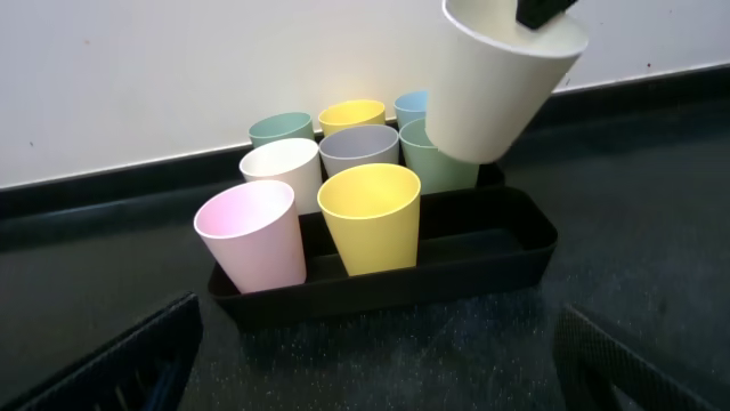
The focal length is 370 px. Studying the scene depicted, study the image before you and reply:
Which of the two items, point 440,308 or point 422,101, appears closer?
point 440,308

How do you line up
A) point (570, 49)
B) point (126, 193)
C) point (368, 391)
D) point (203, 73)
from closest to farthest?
point (570, 49)
point (368, 391)
point (203, 73)
point (126, 193)

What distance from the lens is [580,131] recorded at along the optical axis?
19.63 inches

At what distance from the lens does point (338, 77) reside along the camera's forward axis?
488 mm

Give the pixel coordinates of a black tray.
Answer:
(457,257)

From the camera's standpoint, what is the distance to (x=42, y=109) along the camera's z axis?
1.599ft

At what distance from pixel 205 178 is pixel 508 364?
17.87 inches

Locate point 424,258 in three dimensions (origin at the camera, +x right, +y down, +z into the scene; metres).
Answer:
(0.061, 0.047, 0.331)

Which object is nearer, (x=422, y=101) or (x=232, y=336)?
(x=232, y=336)

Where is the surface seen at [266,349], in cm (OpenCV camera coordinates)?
(-6.8, 10.8, 27.8)

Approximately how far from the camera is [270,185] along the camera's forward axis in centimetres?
31.3

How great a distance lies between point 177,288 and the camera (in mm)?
356

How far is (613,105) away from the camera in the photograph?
0.512m

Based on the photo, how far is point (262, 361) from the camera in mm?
270

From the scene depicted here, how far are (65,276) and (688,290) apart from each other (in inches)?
22.72

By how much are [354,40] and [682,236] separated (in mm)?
396

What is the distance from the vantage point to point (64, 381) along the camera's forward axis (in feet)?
0.197

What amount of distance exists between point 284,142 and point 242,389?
0.235m
